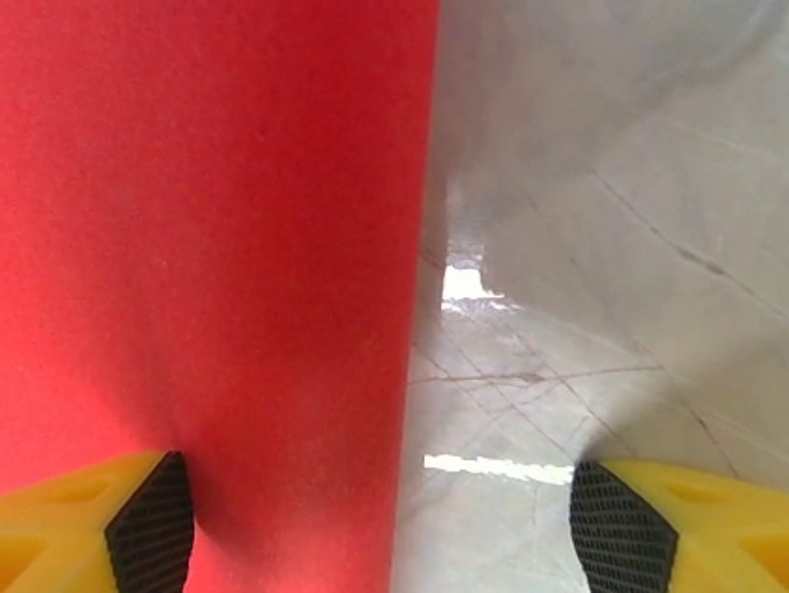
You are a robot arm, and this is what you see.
What side-to-side motion aligns the claw with the red sheet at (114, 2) in metres? left 0.029 m
Determine the axial distance between the fingertips and the red sheet. Use metres. 0.009 m
What vertical correction in the tool frame aligns the tool tip with the red sheet in metres? up 0.058 m
